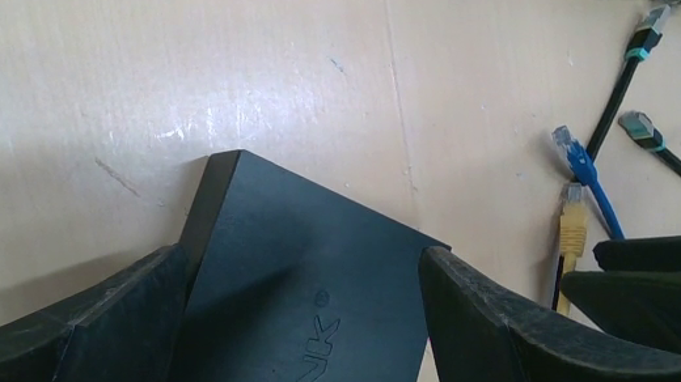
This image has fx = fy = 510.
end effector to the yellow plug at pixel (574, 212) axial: 8.7 cm
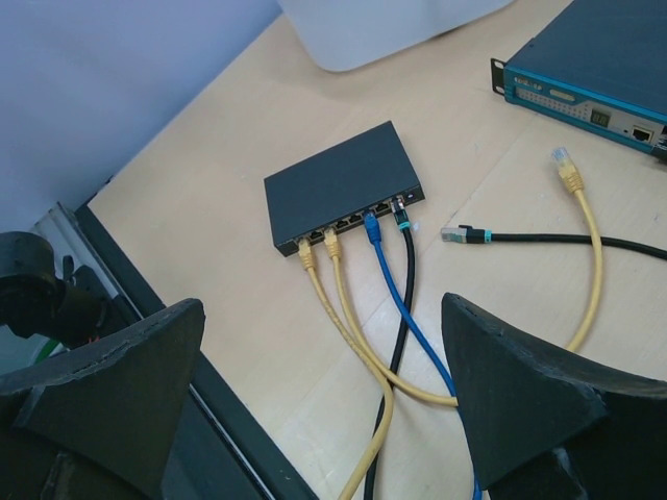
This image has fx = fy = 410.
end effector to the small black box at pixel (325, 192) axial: 24.1 cm
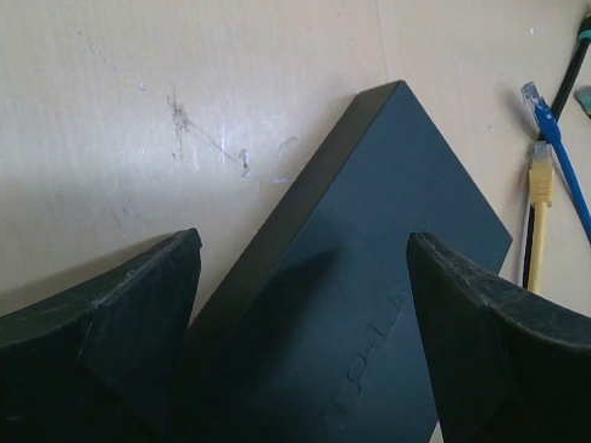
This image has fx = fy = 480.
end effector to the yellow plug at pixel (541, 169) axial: 9.6 cm
